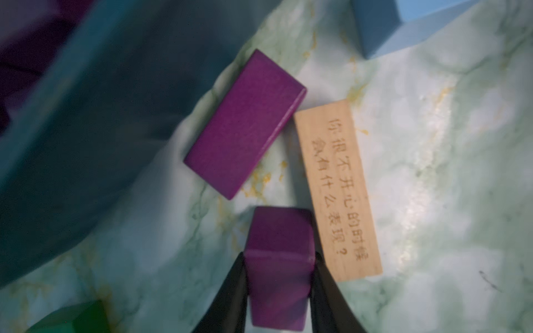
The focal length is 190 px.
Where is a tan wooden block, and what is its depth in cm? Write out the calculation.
Position in the image: (337, 190)
Edges: (321, 105), (358, 278)
Size in pixels = √((358 − 321)² + (278 − 105)²) = 177 px
True size ≈ 7.4 cm
Distance = focal length × true size / size in pixels = 190 × 7.4 / 177 = 7.9 cm
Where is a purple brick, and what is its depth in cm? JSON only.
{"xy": [279, 231], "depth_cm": 8.6}
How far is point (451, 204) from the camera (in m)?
0.09
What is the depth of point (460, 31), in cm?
8.7
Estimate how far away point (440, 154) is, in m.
0.09
